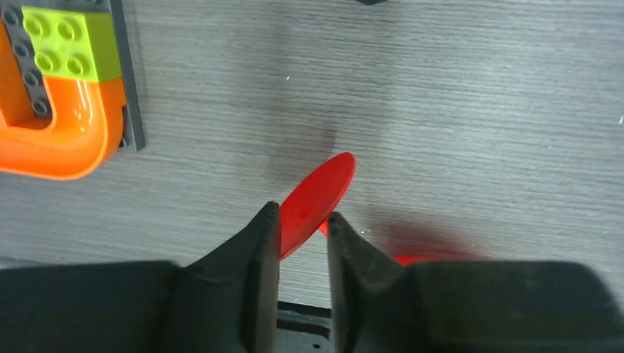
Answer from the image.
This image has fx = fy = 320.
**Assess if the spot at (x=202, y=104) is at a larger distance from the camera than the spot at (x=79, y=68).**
yes

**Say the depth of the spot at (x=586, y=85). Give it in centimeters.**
about 16 cm

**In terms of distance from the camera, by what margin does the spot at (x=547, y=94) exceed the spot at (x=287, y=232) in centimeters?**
about 2 cm

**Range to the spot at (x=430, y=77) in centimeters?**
about 17 cm

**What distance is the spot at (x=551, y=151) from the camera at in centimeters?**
about 17 cm

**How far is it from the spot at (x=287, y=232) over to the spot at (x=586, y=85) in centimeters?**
about 16 cm

